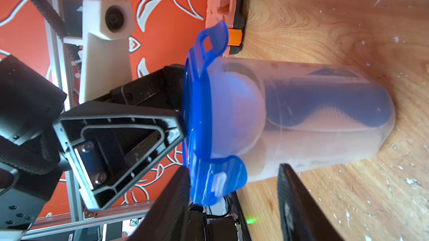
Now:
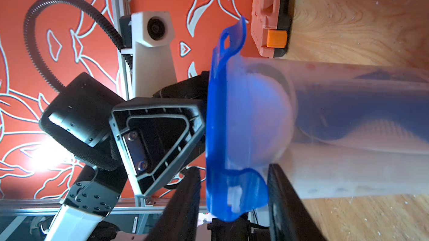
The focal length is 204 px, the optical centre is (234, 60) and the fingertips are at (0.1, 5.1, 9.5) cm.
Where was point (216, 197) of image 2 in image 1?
[201, 184]
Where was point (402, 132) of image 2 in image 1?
[342, 115]
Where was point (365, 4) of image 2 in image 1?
[311, 11]
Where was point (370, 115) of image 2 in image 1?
[321, 104]
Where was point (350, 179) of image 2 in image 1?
[307, 156]
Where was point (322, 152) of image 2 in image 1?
[286, 137]
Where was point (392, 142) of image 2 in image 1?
[335, 124]
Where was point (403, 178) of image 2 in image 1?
[342, 151]
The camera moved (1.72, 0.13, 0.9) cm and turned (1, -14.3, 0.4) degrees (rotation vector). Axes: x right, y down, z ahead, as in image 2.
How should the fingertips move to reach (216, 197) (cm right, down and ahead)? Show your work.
Same point in image 1: (201, 184)
Lens distortion: small
Corrected for the turn = (201, 184) rotated by (-1, 14.3, -0.4) degrees = (253, 188)
Parallax in x = 253 - 216 = 37 px
Pixels from centre = 253 - 234 = 19 px
Depth = (focal length * move right - pixels from centre * move ahead) / parallax = (204 * 1.72 - 19 * 0.9) / 37 = (350.88 - 17.1) / 37 = 333.78 / 37 = 9.0 cm
Right of the camera: about -0.8 cm
Down from the camera: about 5.7 cm
Offset = (right, down, depth) - fingertips = (-0.8, 5.7, 9.0) - (0.1, 5.1, 9.5) = (-0.9, 0.6, -0.5) cm
Would closing now pinch that exact spot? yes
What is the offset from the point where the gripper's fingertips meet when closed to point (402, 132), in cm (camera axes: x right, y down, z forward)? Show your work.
Same point in image 1: (342, 115)
Lens distortion: small
Corrected for the turn = (342, 115) rotated by (-1, 14.3, -0.4) degrees = (420, 129)
Parallax in x = 420 - 402 = 18 px
Pixels from centre = 420 - 234 = 186 px
Depth = (focal length * move right - pixels from centre * move ahead) / parallax = (204 * 1.72 - 186 * 0.9) / 18 = (350.88 - 167.4) / 18 = 183.48 / 18 = 10.2 cm
Right of the camera: about 8.4 cm
Down from the camera: about 3.4 cm
Offset = (right, down, depth) - fingertips = (8.4, 3.4, 10.2) - (0.1, 5.1, 9.5) = (8.3, -1.7, 0.7) cm
Would closing now pinch that exact spot? no
